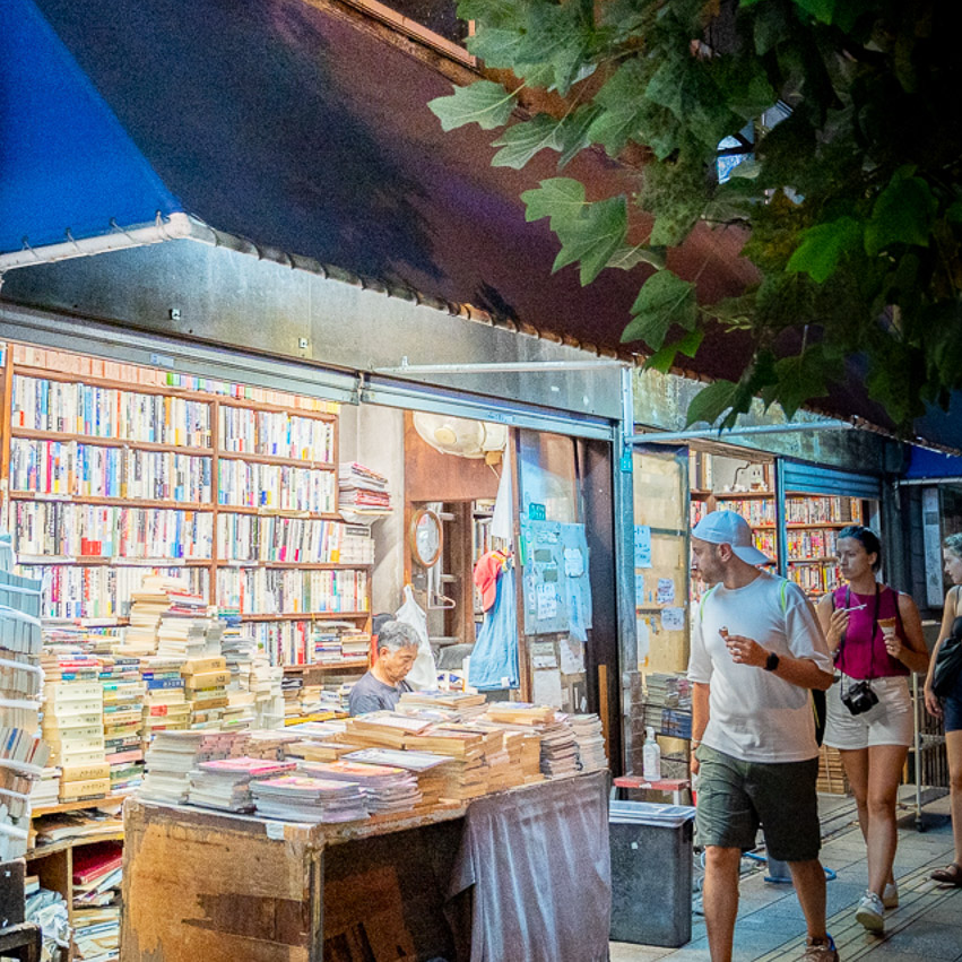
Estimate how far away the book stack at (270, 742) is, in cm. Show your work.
Opposite edges: (245, 739), (303, 739)
Actual span: about 24.5 cm
Span in the image = 303 - 245 = 58 px
Focal length: about 1200 px
Distance = focal length * actual span / span in the image = 1200 * 24.5 / 58 = 506.9 cm
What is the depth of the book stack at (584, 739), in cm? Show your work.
Opposite edges: (581, 713), (594, 771)
Actual span: about 28.6 cm
Span in the image = sqrt((594 - 581)^2 + (771 - 713)^2) = 59 px
Distance = focal length * actual span / span in the image = 1200 * 28.6 / 59 = 581.7 cm
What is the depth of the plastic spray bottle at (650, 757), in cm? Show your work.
Opposite edges: (650, 725), (651, 782)
Actual span: about 36.9 cm
Span in the image = sqrt((651 - 650)^2 + (782 - 725)^2) = 57 px
Distance = focal length * actual span / span in the image = 1200 * 36.9 / 57 = 776.8 cm
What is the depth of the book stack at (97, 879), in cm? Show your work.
Opposite edges: (97, 843), (97, 907)
Actual span: about 32.4 cm
Span in the image = 907 - 843 = 64 px
Distance = focal length * actual span / span in the image = 1200 * 32.4 / 64 = 607.5 cm
